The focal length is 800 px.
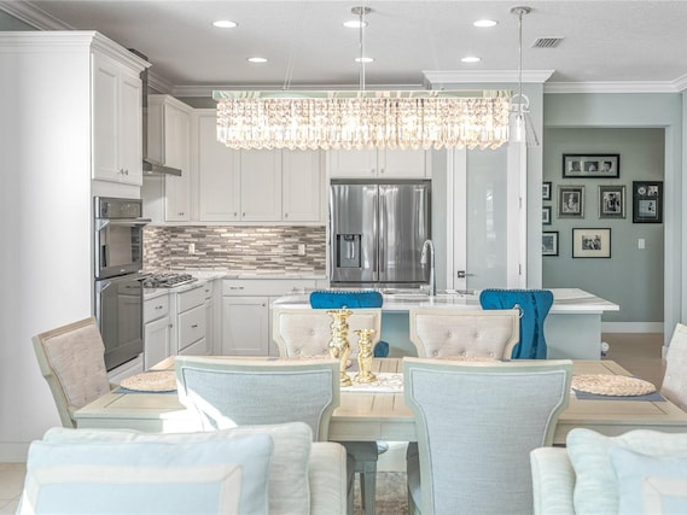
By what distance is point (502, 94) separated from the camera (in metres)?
4.04

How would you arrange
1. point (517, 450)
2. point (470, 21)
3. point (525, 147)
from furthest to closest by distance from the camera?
point (525, 147)
point (470, 21)
point (517, 450)

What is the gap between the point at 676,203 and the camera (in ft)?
23.6

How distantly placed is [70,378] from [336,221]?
13.3 feet

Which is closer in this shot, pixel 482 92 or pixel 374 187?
pixel 482 92

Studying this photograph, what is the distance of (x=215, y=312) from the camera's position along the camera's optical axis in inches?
279

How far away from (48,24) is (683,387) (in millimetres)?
4075

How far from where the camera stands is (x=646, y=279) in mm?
9340

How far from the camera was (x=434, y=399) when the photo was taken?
236 cm

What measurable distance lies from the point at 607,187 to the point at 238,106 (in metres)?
6.36

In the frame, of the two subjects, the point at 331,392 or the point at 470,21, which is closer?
the point at 331,392

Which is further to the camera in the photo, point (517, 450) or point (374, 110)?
point (374, 110)

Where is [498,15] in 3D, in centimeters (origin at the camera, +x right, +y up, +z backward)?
(91, 144, -470)

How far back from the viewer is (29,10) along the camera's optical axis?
455 centimetres

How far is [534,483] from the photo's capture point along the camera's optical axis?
1777 mm

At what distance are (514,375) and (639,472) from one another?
762mm

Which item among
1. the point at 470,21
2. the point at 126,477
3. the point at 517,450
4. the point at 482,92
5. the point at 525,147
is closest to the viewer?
the point at 126,477

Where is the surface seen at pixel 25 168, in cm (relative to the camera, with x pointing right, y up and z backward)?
(-174, 49, -437)

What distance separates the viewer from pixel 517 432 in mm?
2331

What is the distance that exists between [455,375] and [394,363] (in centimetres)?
123

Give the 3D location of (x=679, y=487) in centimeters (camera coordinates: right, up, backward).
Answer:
(64, -44, -151)

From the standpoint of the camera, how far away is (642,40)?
17.6 feet

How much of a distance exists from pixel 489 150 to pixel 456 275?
1.08 metres
